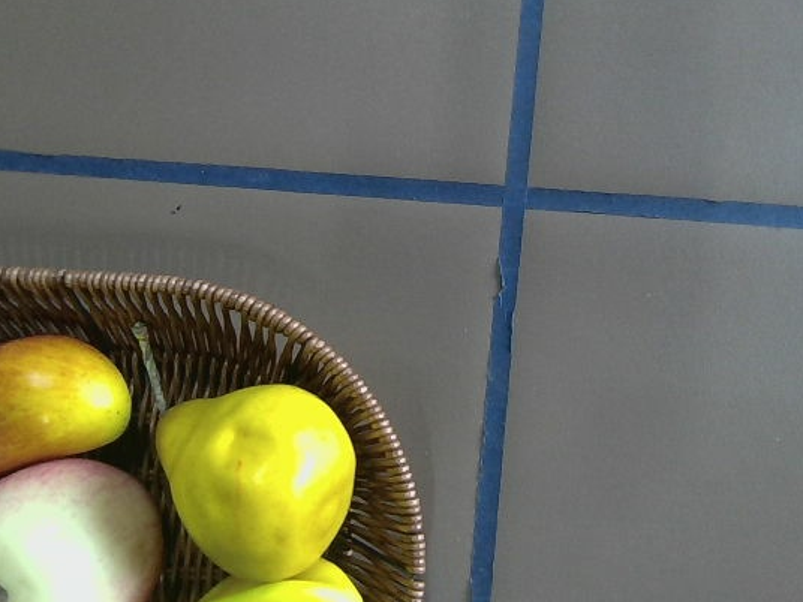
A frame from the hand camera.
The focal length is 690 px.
Q1. Report the depth value at the yellow-green fruit at pixel <256, 460>.
A1. Close to 24.7 cm.

Q2. Jaw opening for the yellow-green fruit at pixel <256, 460>?
A2. My estimate is 6.6 cm.

